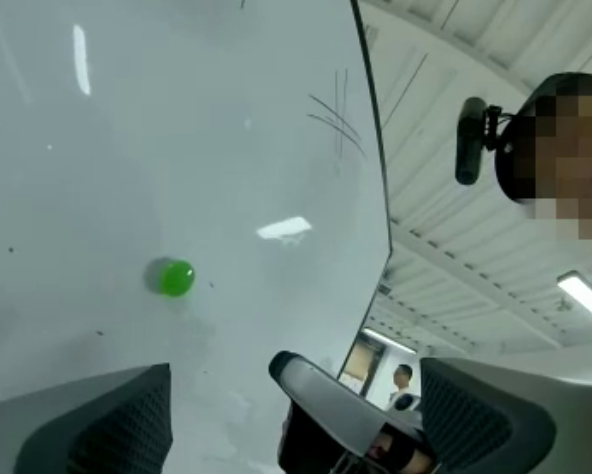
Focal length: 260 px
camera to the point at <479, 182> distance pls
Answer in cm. About 170.5 centimetres from the camera.
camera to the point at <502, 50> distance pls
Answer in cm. About 98.4 centimetres from the camera.
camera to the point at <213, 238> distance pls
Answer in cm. About 22.5 centimetres from the camera.
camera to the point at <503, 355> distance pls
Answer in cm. About 319.0 centimetres from the camera.
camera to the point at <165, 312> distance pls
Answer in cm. About 19.6 centimetres from the camera.
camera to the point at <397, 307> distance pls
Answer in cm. About 404.5 centimetres from the camera.
